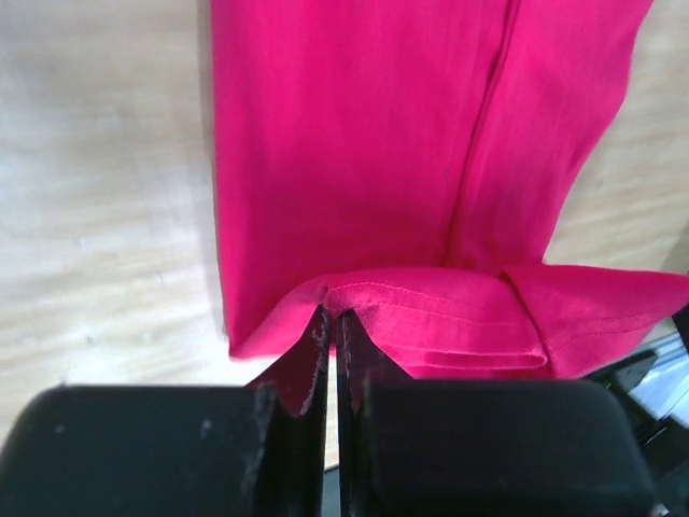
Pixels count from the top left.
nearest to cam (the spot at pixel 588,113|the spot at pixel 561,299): spot at pixel 561,299
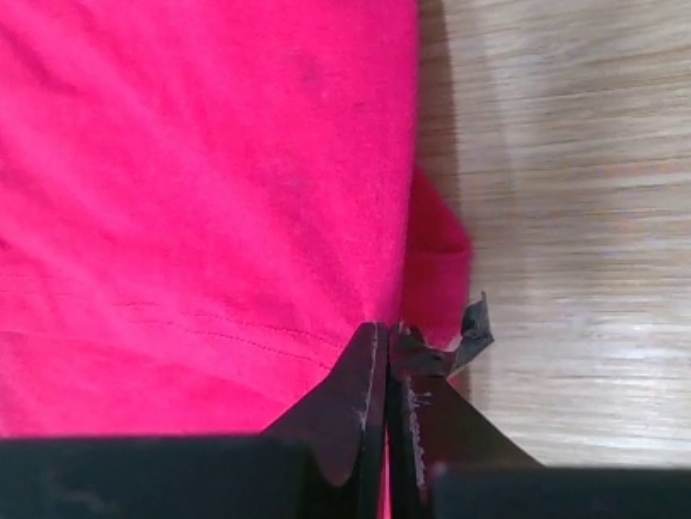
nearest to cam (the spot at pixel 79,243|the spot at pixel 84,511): spot at pixel 84,511
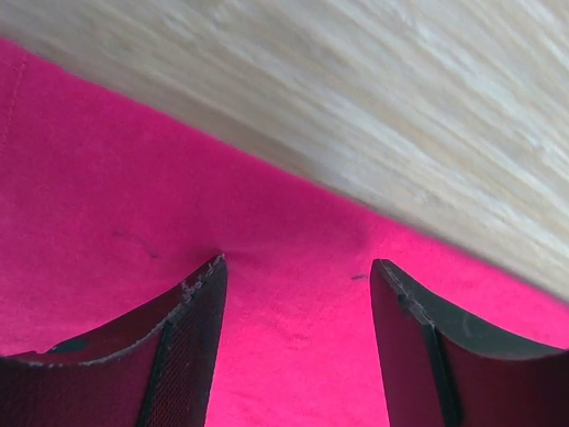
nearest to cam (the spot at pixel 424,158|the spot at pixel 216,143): spot at pixel 216,143
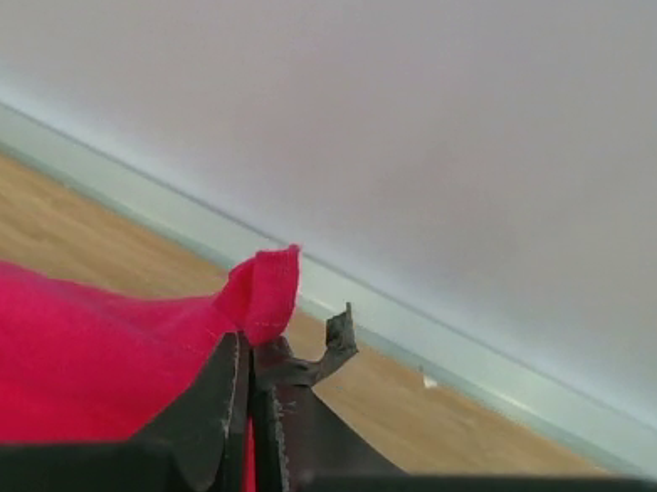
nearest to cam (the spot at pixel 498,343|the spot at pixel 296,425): spot at pixel 296,425
